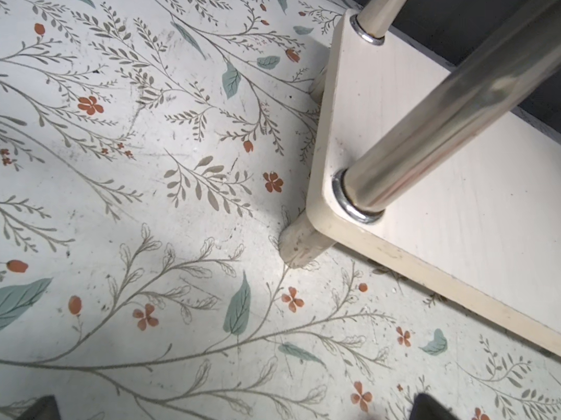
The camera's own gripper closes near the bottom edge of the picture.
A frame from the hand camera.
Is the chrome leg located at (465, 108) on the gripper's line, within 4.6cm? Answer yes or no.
No
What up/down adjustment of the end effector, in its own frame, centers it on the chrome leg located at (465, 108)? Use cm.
For the arm to point straight at the chrome leg located at (465, 108), its up/down shift in the gripper's own frame is 6.4cm up.
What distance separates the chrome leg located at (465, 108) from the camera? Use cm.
The depth of the chrome leg located at (465, 108) is 12.1cm.
